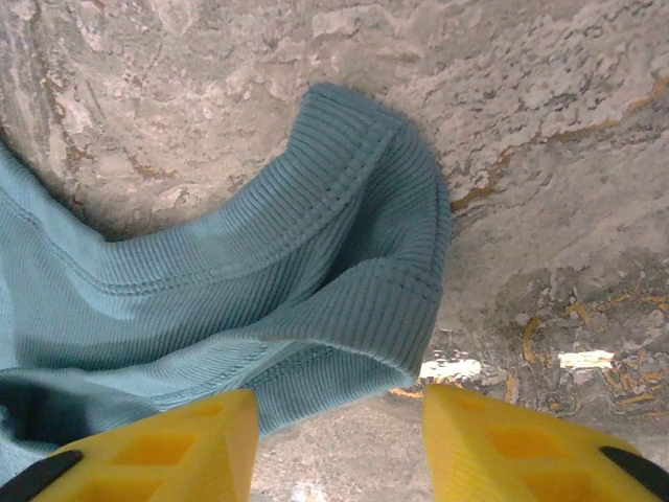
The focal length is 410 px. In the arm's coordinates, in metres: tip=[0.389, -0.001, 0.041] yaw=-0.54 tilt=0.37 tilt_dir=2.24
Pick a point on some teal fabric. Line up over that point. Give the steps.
Teal fabric: at (296, 295)
Where the gripper would land: (363, 362)
Error right in the picture ≈ -0.019 m
Error up in the picture ≈ 0.016 m
Picture right, in the arm's axes = (cos(yaw), sin(yaw)) = (cos(-0.54), sin(-0.54)) = (0.858, -0.514)
Picture up, in the arm's axes = (-sin(yaw), cos(yaw)) = (0.514, 0.858)
Move = error right * picture right + error up * picture up = -0.019 * (0.858, -0.514) + 0.016 * (0.514, 0.858) = (-0.008, 0.023) m
New position = tip + move = (0.389, -0.001) + (-0.008, 0.023) = (0.381, 0.022) m
Distance to move = sqrt((-0.008)^2 + 0.023^2) = 0.024 m
Lined up before the move (within 0.02 m)? 0.024 >= 0.02, so no
